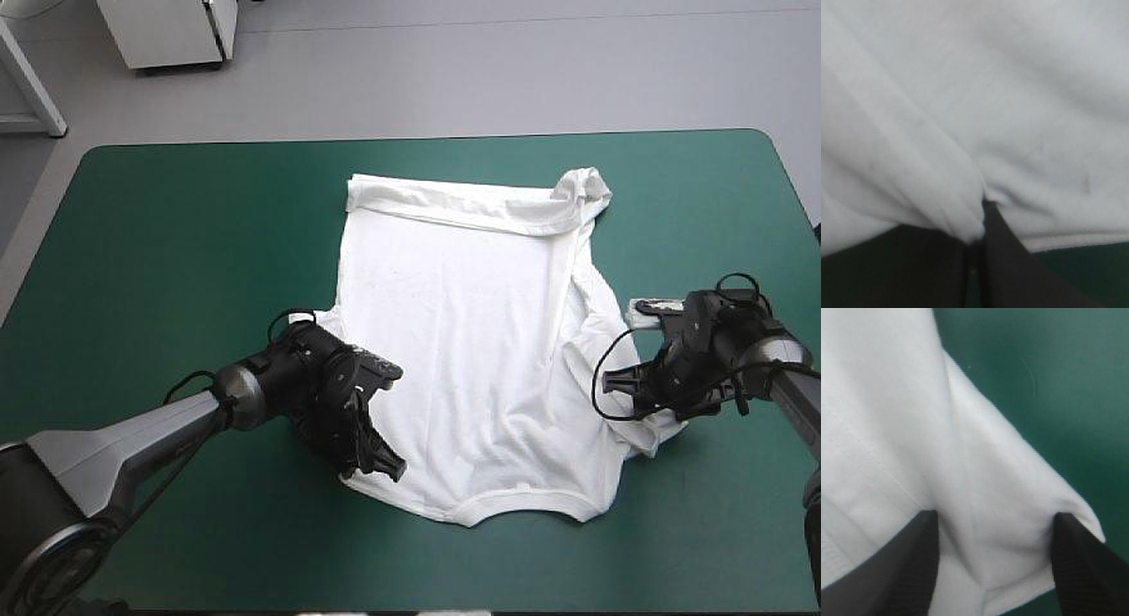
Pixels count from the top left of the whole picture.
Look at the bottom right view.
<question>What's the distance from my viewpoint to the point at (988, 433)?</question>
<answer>The depth is 105 millimetres.</answer>
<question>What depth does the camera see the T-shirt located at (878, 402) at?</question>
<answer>Close to 105 millimetres.</answer>
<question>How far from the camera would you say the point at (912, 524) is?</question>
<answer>About 107 millimetres.</answer>
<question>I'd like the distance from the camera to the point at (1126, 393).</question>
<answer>It's 99 millimetres away.</answer>
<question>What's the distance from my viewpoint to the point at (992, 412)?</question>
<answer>Depth: 104 millimetres.</answer>
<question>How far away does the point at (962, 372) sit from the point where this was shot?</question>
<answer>100 millimetres, roughly.</answer>
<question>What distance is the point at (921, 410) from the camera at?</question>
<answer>Around 103 millimetres.</answer>
